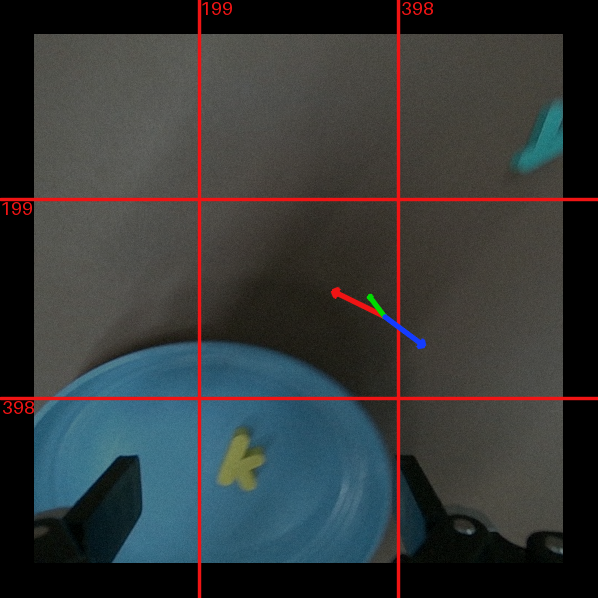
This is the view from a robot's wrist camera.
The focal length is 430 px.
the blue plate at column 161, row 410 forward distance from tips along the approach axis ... 6 centimetres
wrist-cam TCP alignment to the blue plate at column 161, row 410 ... Left 6 centimetres, then up 0 centimetres
